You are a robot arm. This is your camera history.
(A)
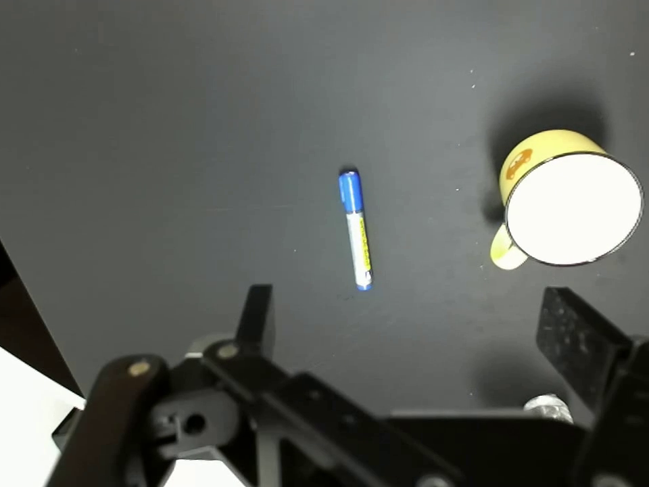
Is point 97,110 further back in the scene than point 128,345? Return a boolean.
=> false
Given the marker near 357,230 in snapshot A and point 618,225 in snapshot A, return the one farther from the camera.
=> marker near 357,230 in snapshot A
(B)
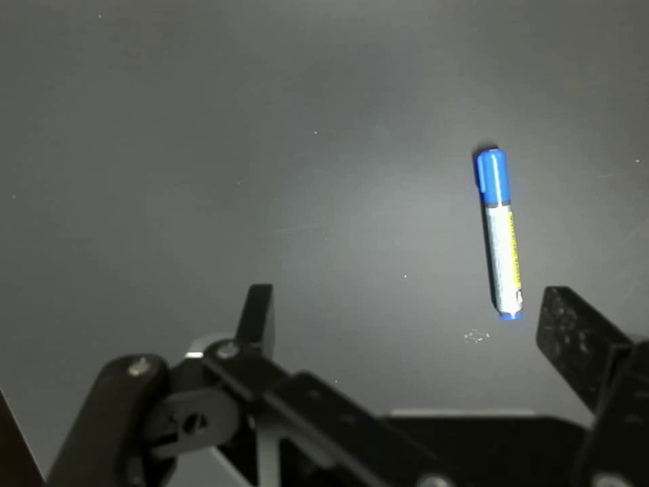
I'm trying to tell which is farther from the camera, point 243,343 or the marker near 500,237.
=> marker near 500,237
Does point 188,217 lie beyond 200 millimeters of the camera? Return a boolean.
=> true
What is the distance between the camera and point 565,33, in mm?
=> 337
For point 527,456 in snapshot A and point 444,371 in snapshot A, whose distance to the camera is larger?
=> point 444,371 in snapshot A
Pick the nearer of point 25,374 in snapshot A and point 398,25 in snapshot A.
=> point 398,25 in snapshot A
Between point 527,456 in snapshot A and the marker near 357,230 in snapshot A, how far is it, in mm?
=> 423
